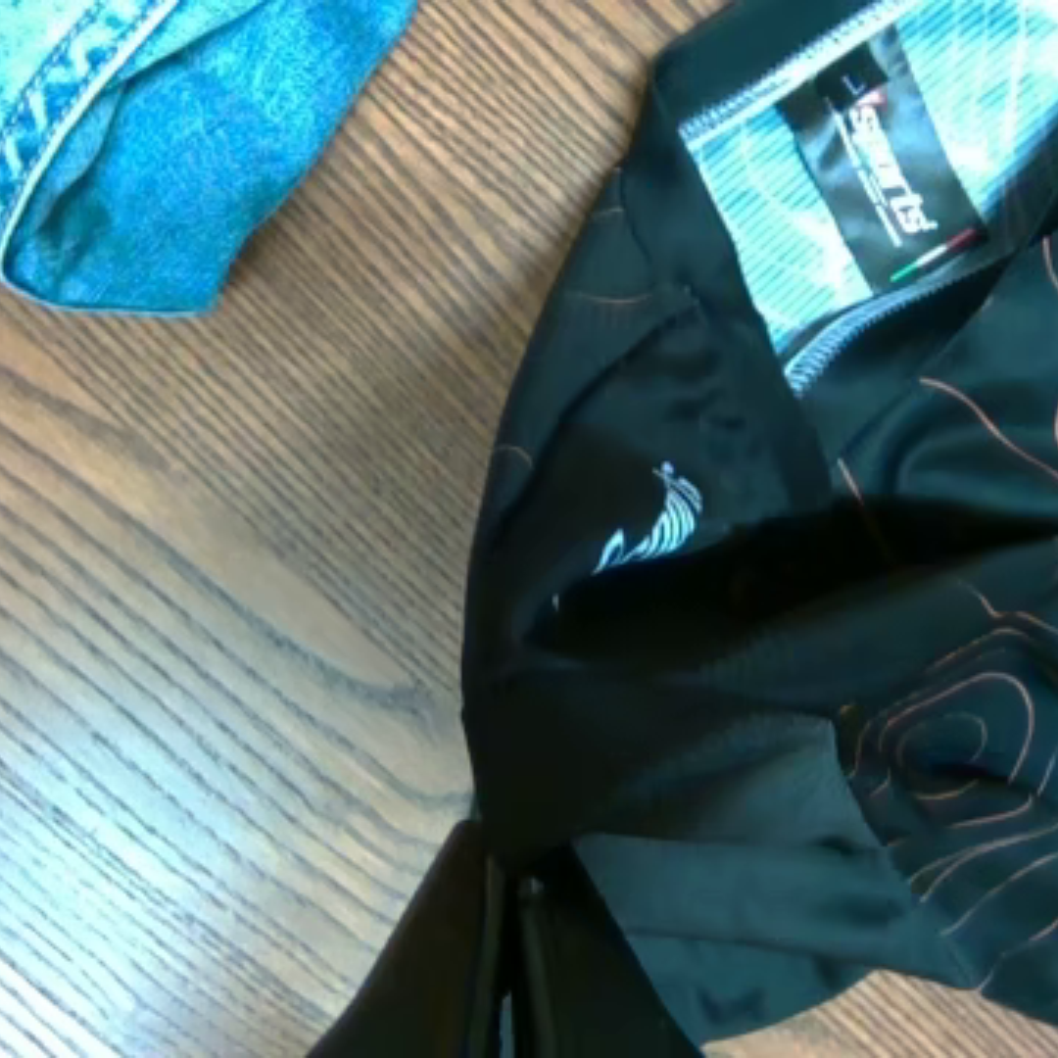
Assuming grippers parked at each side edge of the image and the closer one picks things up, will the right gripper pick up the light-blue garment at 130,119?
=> No.
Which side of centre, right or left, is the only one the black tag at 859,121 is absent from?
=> Left.
